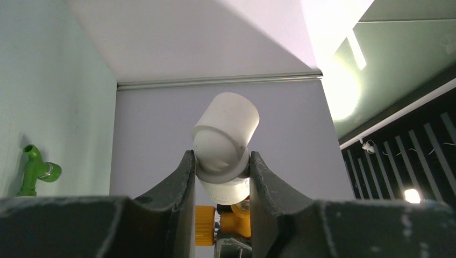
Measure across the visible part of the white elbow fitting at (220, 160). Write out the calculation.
Actual span ~ 7.0 cm
Endpoints: (215, 201), (230, 93)
Span in the image = sqrt((230 - 215)**2 + (201 - 93)**2) = 109 px
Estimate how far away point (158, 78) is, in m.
1.016
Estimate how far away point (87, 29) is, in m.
0.723
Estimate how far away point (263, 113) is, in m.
1.060
